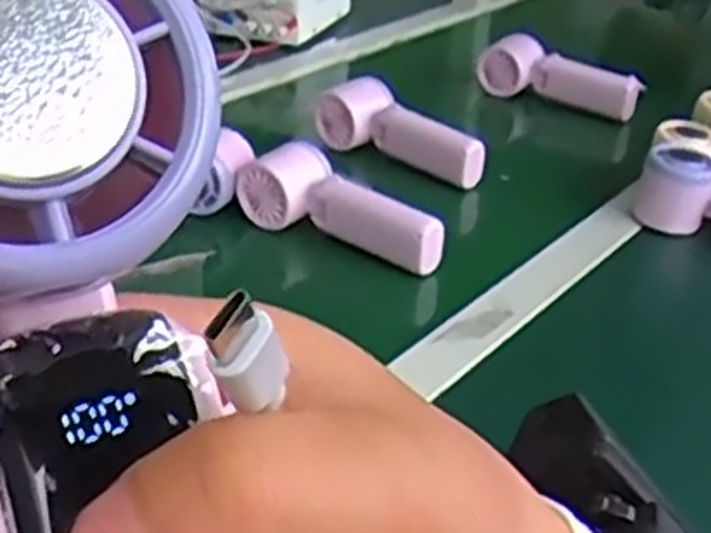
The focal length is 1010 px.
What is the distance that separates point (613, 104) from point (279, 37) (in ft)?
1.312

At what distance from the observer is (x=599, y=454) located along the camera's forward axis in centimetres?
25.1

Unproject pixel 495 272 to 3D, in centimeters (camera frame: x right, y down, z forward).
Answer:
(15.8, 0.7, 113.7)

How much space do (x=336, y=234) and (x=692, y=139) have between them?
1.040ft

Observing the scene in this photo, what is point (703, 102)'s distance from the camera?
3.114ft

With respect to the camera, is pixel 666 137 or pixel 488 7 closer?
pixel 666 137

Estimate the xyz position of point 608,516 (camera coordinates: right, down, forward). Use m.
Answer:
(0.063, 0.062, 0.248)

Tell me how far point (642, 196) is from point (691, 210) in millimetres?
39

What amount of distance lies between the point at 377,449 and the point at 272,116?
1100 mm

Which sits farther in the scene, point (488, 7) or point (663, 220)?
point (488, 7)

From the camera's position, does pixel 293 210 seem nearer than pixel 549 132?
Yes

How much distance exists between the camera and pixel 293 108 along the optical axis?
1.228 metres

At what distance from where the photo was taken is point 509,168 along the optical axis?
3.645 ft

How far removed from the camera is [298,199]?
0.771m

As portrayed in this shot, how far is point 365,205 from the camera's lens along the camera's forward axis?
73.7 centimetres

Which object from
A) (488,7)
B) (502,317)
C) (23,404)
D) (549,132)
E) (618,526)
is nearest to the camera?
(23,404)

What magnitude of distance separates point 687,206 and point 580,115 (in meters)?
0.311

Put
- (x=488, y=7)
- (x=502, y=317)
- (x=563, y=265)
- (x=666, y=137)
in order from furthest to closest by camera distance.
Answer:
(x=488, y=7) > (x=666, y=137) > (x=563, y=265) > (x=502, y=317)

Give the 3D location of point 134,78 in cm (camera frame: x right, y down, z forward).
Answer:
(-3.1, -2.6, 14.2)

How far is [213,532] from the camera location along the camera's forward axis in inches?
5.23

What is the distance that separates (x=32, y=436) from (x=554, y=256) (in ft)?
2.075

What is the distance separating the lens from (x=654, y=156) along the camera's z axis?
0.809m

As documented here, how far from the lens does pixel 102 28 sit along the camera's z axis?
139 millimetres
